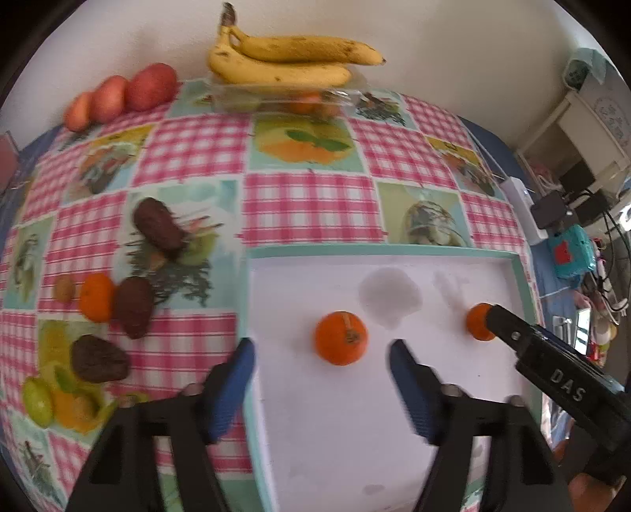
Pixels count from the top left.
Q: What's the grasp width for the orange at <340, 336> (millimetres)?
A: Roughly 35 millimetres.
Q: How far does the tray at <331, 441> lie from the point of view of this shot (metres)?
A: 0.146 metres or so.
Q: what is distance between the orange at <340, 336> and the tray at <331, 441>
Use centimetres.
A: Straight line: 8.3 centimetres.
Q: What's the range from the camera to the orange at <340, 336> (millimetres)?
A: Close to 144 millimetres.
